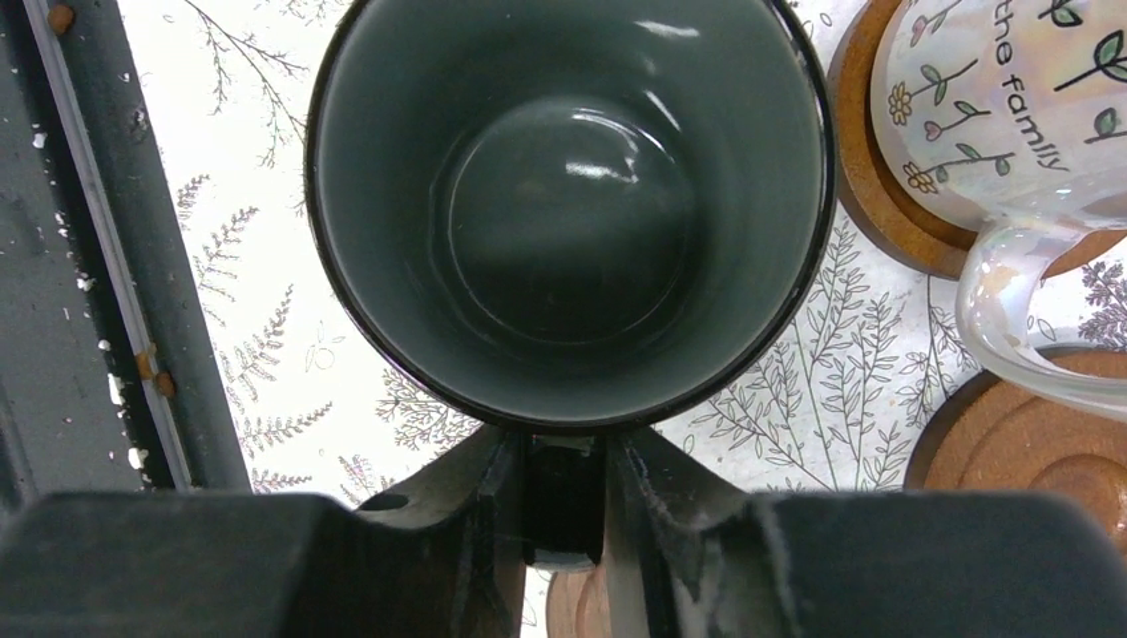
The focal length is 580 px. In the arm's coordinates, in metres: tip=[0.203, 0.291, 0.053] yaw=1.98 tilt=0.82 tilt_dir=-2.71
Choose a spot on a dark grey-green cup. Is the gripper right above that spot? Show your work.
Dark grey-green cup: at (572, 201)
Going straight down, the gripper lands at: (565, 396)
Error right in the picture ≈ 0.002 m
Error up in the picture ≈ 0.050 m
Picture right, in the arm's axes = (cos(yaw), sin(yaw)) = (cos(1.98), sin(1.98)) = (-0.398, 0.917)
Picture up, in the arm's axes = (-sin(yaw), cos(yaw)) = (-0.917, -0.398)
Move = error right · picture right + error up · picture up = 0.002 · (-0.398, 0.917) + 0.050 · (-0.917, -0.398) = (-0.047, -0.018) m
Target = tip + move = (0.203, 0.291) + (-0.047, -0.018) = (0.156, 0.273) m
Length of the move = √((-0.047)² + (-0.018)²) = 0.050 m
Lined up (within 0.02 m)? 0.050 ≥ 0.02, so no
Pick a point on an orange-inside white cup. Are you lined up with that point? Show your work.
Orange-inside white cup: at (1009, 93)
Going straight down, the gripper lands at: (565, 396)
Error right in the picture ≈ 0.094 m
Error up in the picture ≈ 0.068 m
Picture right, in the arm's axes = (cos(yaw), sin(yaw)) = (cos(1.98), sin(1.98)) = (-0.398, 0.917)
Picture up, in the arm's axes = (-sin(yaw), cos(yaw)) = (-0.917, -0.398)
Move = error right · picture right + error up · picture up = 0.094 · (-0.398, 0.917) + 0.068 · (-0.917, -0.398) = (-0.100, 0.059) m
Target = tip + move = (0.203, 0.291) + (-0.100, 0.059) = (0.103, 0.350) m
Length of the move = √((-0.100)² + 0.059²) = 0.116 m
Lined up (within 0.02 m)? 0.116 ≥ 0.02, so no
